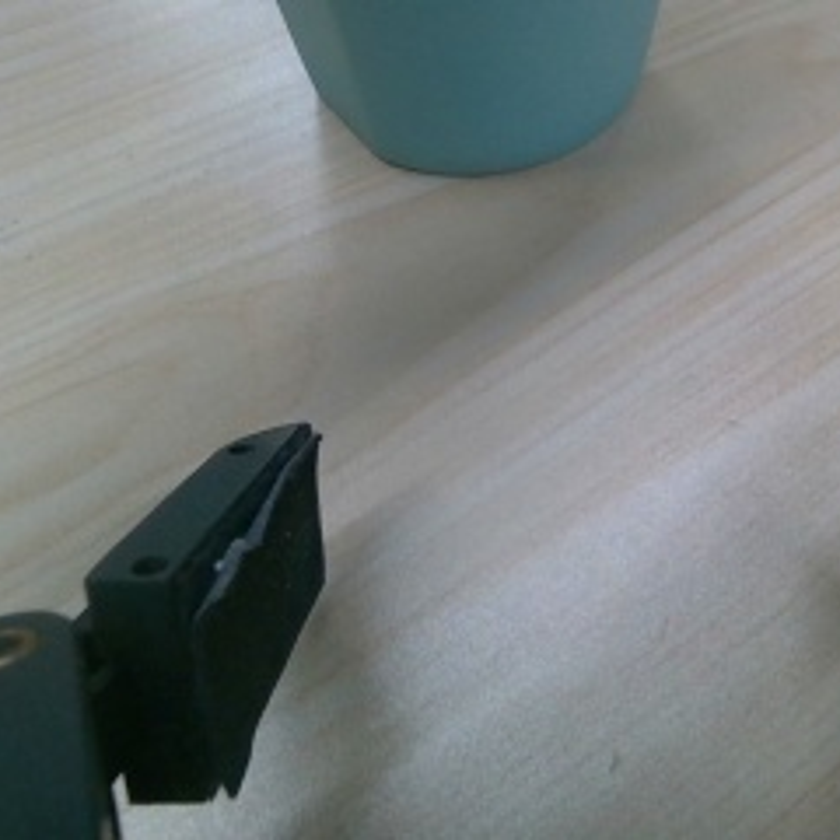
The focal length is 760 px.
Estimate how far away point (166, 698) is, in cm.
6.4
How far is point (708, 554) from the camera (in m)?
0.11
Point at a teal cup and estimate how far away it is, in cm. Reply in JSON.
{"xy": [474, 82], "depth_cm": 12.9}
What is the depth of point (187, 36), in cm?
17.5
